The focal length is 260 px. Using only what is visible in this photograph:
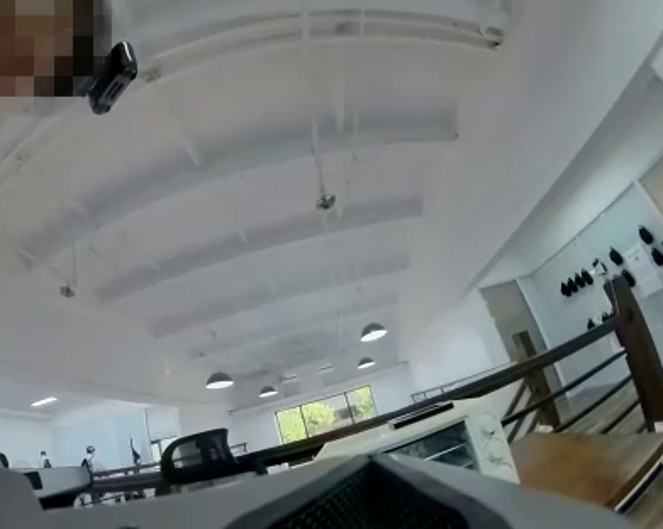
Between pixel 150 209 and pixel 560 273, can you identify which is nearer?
pixel 150 209

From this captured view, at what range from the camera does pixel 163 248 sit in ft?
11.273

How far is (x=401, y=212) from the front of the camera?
12.866ft

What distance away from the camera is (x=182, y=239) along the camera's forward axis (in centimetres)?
342.6

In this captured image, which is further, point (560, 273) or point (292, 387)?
point (292, 387)

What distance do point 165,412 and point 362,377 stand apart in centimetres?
536.3

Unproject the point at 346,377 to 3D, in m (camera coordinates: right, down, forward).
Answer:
(0.379, 3.159, 6.717)

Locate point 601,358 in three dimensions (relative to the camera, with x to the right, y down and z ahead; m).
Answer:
(4.151, 1.212, 2.468)

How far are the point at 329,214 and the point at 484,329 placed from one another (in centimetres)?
295.2

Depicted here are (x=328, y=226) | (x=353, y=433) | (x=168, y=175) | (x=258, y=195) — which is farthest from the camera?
(x=328, y=226)

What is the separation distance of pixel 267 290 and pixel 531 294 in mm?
4884

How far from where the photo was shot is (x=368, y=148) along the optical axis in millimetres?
2800

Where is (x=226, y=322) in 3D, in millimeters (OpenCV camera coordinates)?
(-2178, 1124, 5063)

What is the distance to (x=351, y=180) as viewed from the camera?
3343mm

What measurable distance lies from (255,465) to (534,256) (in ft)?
16.413

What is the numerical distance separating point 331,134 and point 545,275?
410.5cm

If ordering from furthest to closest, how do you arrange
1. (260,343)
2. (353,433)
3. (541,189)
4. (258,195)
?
(260,343)
(258,195)
(541,189)
(353,433)

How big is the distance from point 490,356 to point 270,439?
597.7cm

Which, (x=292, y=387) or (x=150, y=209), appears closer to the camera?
(x=150, y=209)

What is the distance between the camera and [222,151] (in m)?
2.603

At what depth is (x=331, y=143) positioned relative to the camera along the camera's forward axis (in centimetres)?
274.1

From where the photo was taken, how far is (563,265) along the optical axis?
321.7 centimetres

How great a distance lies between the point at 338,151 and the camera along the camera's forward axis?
2782 millimetres
